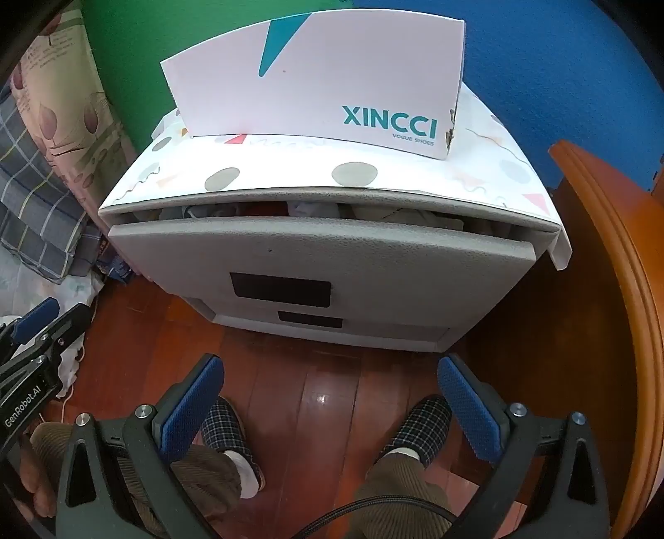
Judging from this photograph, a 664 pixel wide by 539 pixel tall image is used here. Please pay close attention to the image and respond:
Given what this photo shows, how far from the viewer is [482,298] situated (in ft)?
0.711

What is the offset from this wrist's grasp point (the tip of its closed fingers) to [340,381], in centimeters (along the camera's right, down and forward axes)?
(2.5, 18.8, 40.4)

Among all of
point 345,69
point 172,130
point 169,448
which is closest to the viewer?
point 169,448

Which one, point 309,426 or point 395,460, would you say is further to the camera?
point 309,426

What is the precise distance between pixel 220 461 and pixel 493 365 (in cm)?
51.3

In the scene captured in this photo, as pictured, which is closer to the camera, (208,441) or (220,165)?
(220,165)

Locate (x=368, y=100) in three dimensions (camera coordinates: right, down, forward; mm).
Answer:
(29, -133, 154)

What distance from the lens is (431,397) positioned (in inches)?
18.24

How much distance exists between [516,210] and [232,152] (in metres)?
0.248

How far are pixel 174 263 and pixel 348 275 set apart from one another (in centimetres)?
20.0

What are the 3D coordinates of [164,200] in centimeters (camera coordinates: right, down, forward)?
(-15.0, -7.3, 19.1)

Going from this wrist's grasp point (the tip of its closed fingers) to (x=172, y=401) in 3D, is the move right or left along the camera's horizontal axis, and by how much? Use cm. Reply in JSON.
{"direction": "left", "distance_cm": 5.5}

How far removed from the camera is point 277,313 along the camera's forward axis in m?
0.404

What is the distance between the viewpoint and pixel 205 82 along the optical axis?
174 millimetres

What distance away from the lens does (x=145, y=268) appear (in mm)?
282

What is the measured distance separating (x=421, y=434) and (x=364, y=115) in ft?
1.615

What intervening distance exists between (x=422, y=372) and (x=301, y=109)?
54.2cm

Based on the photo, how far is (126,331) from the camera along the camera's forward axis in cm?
64.7

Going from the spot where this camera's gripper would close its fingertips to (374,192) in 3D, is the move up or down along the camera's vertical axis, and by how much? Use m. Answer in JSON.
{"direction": "up", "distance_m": 0.094}

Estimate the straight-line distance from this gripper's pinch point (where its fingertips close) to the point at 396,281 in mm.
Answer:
108

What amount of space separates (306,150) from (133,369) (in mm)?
802

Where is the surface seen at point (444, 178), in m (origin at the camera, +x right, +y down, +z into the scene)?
(0.084, -0.074, 0.162)

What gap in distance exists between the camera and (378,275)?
211mm

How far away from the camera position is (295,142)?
0.665 feet

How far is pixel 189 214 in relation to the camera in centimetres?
22.2

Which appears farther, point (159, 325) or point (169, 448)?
point (159, 325)

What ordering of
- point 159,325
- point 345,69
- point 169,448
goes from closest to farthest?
point 169,448
point 345,69
point 159,325
